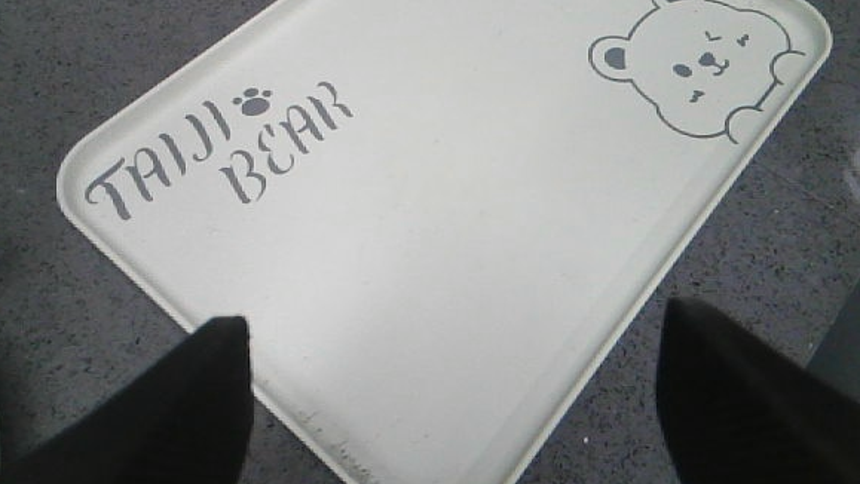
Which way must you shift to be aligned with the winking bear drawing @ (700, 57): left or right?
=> right
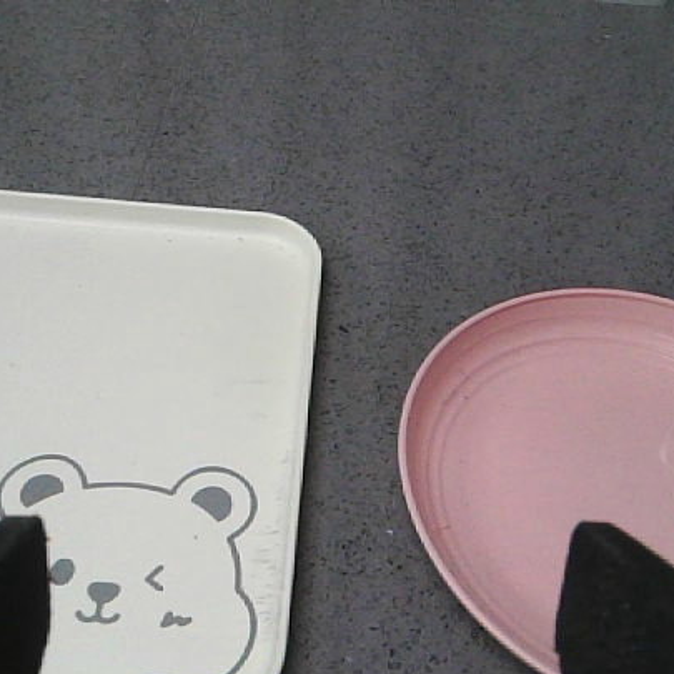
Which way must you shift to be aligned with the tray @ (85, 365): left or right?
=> left
